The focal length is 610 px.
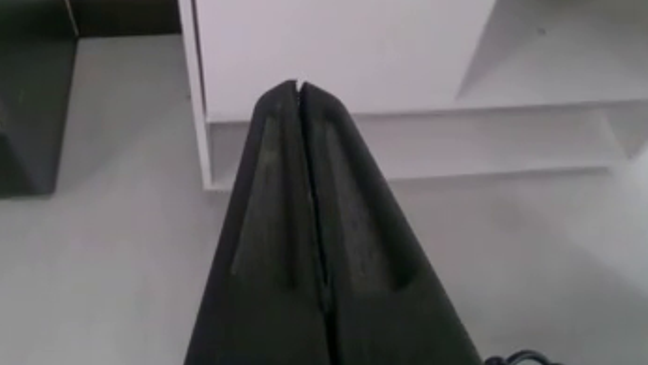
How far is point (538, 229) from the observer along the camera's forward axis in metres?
0.758

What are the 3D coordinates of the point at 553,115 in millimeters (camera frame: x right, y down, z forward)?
(283, -86, 795)

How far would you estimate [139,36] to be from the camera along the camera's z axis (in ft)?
2.833

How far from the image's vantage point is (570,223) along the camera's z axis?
0.767 meters

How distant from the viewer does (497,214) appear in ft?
2.503

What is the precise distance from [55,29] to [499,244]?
0.605 meters

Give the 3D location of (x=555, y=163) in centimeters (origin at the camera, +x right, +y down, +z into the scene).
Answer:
(27.6, -2.5, 77.5)

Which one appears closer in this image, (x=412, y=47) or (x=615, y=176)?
(x=412, y=47)

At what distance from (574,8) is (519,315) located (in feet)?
1.168

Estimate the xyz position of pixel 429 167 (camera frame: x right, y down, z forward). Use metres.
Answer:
(0.124, -0.019, 0.753)

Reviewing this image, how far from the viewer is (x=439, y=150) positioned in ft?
2.499

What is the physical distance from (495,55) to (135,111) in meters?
0.453

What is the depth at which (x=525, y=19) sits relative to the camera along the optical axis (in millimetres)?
718

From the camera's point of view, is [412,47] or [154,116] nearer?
[412,47]

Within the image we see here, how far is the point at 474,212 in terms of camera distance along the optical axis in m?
0.761

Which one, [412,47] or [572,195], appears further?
[572,195]

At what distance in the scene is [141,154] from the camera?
29.80 inches

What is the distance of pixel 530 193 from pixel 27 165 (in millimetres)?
592

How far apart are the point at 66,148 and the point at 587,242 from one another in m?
0.641

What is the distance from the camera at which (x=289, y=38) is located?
541 mm

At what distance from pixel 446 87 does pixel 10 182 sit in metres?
0.511
